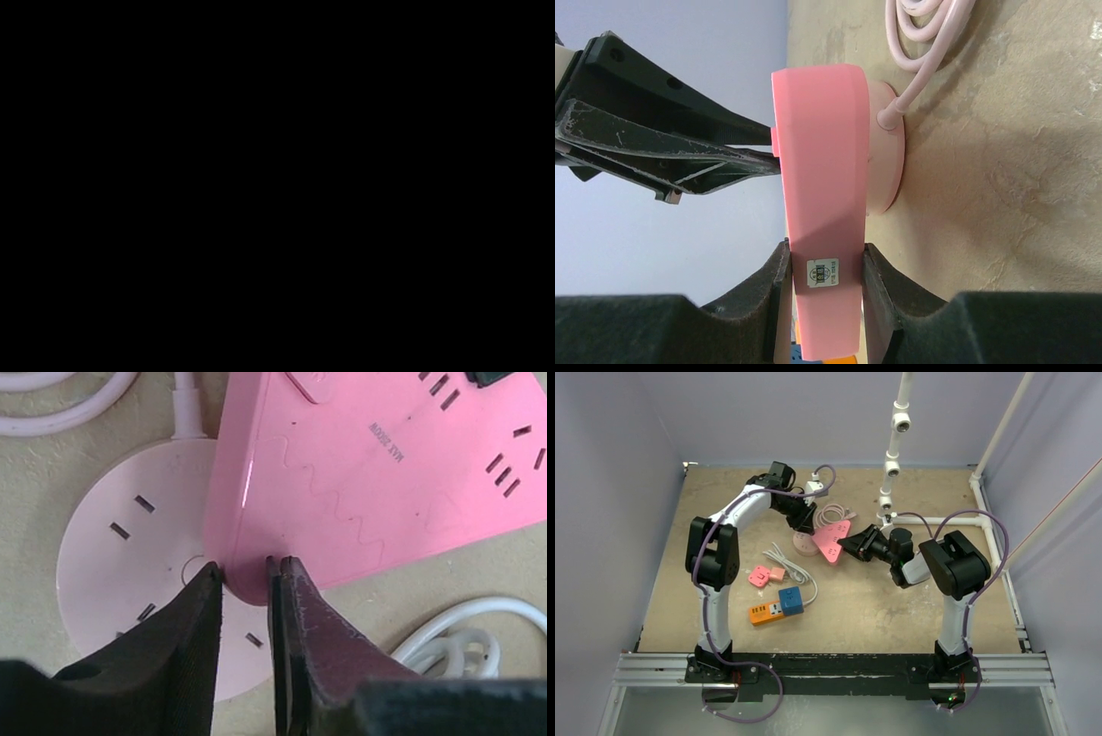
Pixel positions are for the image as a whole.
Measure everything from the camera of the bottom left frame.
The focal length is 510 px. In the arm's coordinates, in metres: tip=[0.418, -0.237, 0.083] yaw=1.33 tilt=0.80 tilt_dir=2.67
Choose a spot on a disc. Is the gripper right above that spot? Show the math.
Disc: pixel (124, 562)
Where the gripper would land: (254, 566)
Error right in the picture ~ -0.039 m
Error up in the picture ~ -0.013 m
Picture right, in the arm's axes = (cos(yaw), sin(yaw)) = (cos(1.33), sin(1.33)) = (0.238, 0.971)
Picture up, in the arm's axes = (-sin(yaw), cos(yaw)) = (-0.971, 0.238)
Move = error right * picture right + error up * picture up = -0.039 * (0.238, 0.971) + (-0.013) * (-0.971, 0.238) = (0.003, -0.041) m
Goal = tip + move = (0.418, -0.237) + (0.003, -0.041) = (0.421, -0.278) m
Distance to move = sqrt(0.003**2 + (-0.041)**2) = 0.041 m
Lined up (within 0.02 m)? 0.041 >= 0.02, so no
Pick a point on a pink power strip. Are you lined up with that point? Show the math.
Pink power strip: pixel (364, 432)
Where the gripper would land: (254, 566)
Error right in the picture ~ 0.032 m
Error up in the picture ~ 0.039 m
Picture right, in the arm's axes = (cos(yaw), sin(yaw)) = (cos(1.33), sin(1.33)) = (0.238, 0.971)
Picture up, in the arm's axes = (-sin(yaw), cos(yaw)) = (-0.971, 0.238)
Move = error right * picture right + error up * picture up = 0.032 * (0.238, 0.971) + 0.039 * (-0.971, 0.238) = (-0.030, 0.040) m
Goal = tip + move = (0.418, -0.237) + (-0.030, 0.040) = (0.388, -0.197) m
Distance to move = sqrt((-0.030)**2 + 0.040**2) = 0.050 m
Lined up (within 0.02 m)? 0.050 >= 0.02, so no
